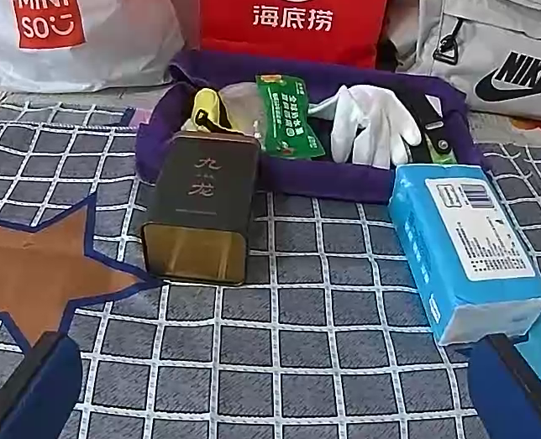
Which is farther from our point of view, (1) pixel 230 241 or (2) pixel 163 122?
(2) pixel 163 122

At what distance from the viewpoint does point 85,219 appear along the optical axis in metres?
0.44

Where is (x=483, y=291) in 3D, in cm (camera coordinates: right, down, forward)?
(15.3, 5.3, 34.9)

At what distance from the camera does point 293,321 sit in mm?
387

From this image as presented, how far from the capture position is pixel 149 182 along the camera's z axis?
1.573 ft

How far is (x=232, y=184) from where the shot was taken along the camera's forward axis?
1.312ft

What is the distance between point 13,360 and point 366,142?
1.208 feet

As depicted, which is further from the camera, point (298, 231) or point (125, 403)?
point (298, 231)

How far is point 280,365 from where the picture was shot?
0.36 metres

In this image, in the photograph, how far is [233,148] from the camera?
0.43m

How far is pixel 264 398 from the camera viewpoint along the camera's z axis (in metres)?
0.34

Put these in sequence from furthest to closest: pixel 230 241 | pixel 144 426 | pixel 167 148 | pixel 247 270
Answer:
pixel 167 148 > pixel 247 270 > pixel 230 241 > pixel 144 426

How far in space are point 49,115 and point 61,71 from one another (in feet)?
0.18

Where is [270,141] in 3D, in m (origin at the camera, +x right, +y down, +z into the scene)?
(0.000, -0.075, 0.494)

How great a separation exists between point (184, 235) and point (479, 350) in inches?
11.21

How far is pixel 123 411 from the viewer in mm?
317

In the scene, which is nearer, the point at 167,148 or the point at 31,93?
the point at 167,148

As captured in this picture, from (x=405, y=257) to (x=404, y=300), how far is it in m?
0.05

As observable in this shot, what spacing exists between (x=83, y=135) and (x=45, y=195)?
9.8 centimetres

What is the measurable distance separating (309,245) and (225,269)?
8.7 centimetres

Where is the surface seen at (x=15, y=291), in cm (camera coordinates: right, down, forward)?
(-20.3, 5.9, 37.5)

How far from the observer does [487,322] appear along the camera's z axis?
1.185ft

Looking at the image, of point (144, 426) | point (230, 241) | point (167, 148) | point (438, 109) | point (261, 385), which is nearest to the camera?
point (144, 426)
